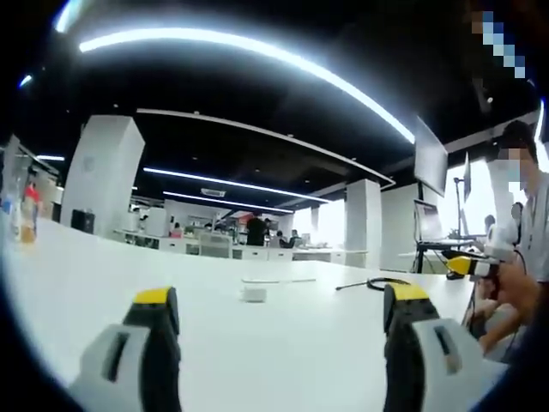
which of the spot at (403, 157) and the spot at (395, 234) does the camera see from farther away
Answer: The spot at (395, 234).
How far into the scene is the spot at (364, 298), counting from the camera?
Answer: 0.41 m.
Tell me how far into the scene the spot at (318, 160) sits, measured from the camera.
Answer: 4.11 m.
